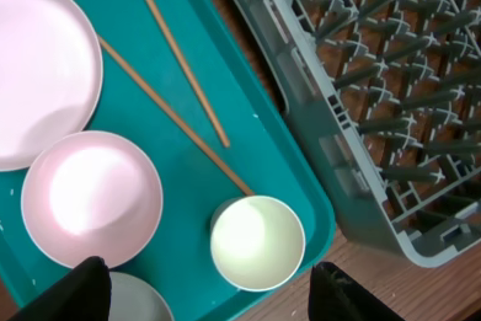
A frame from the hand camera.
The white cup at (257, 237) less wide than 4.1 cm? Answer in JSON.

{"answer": false}

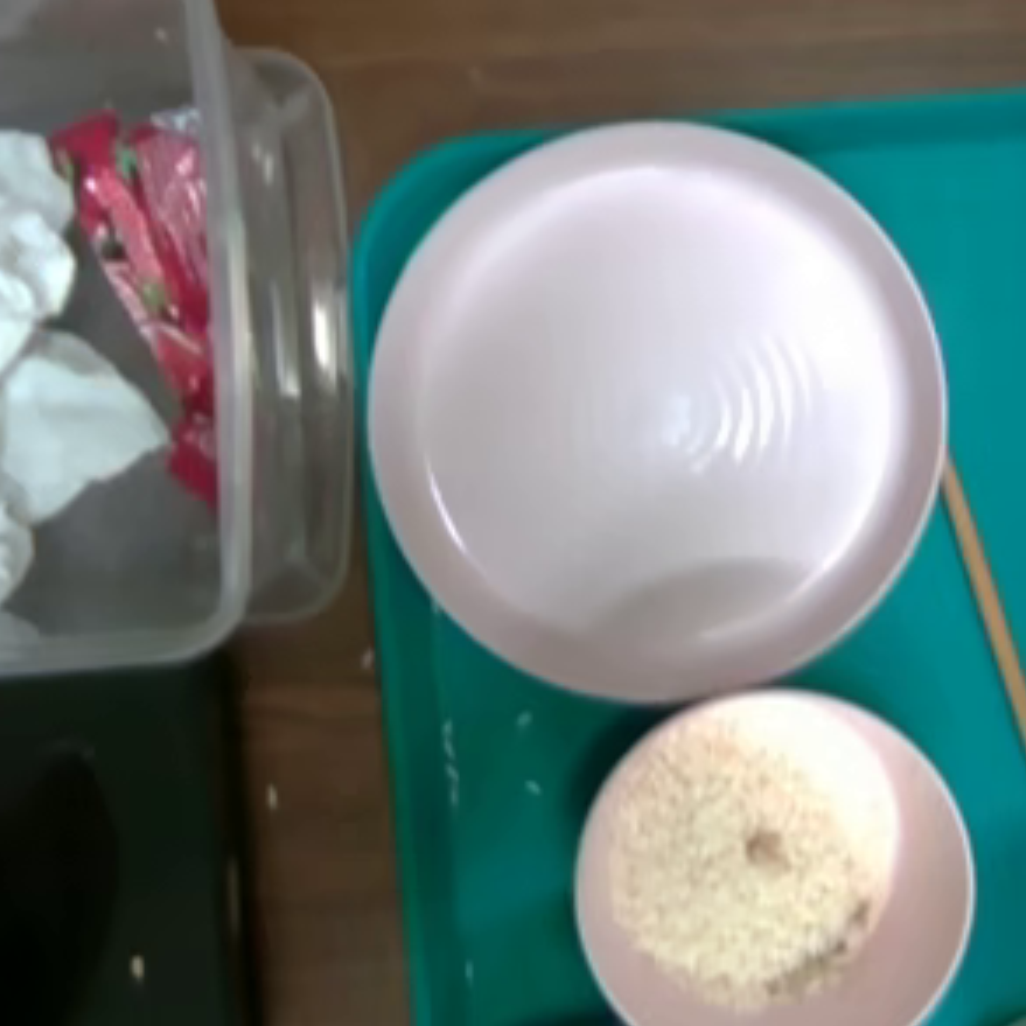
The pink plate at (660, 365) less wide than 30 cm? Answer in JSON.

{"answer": true}

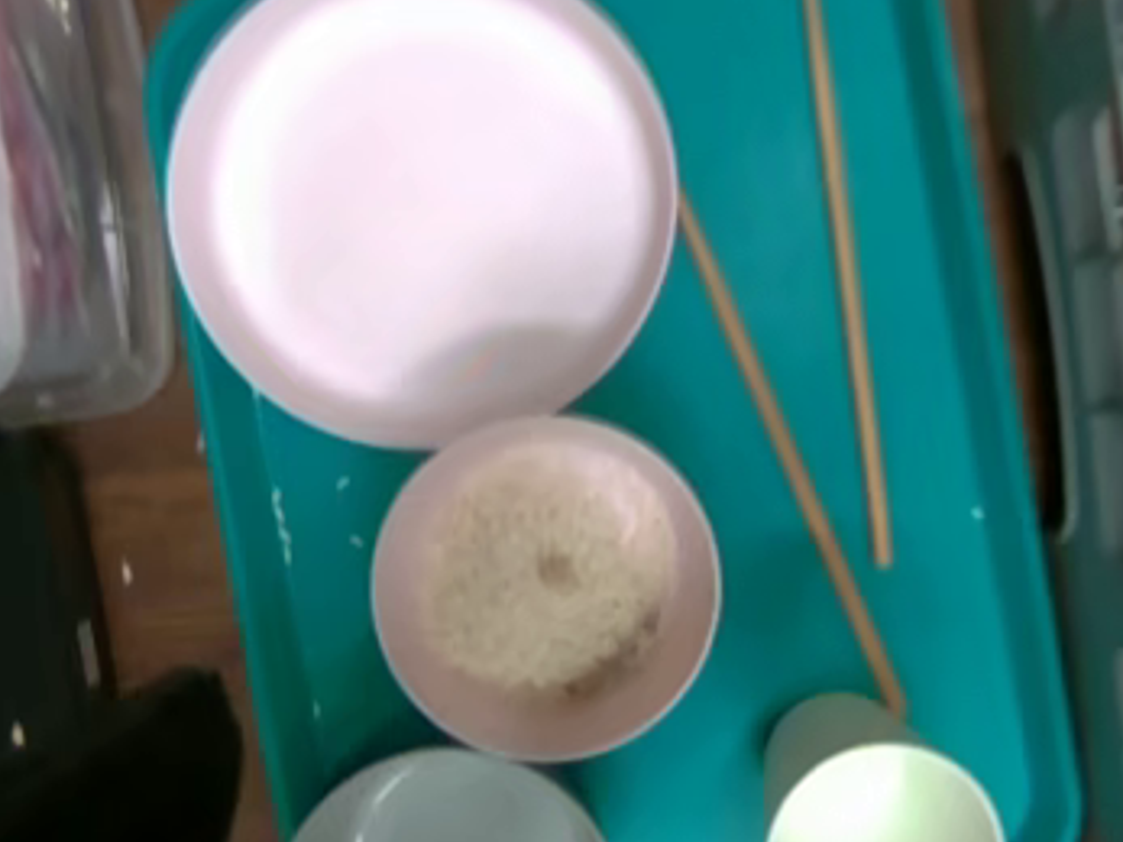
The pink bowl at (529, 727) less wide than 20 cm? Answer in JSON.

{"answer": true}

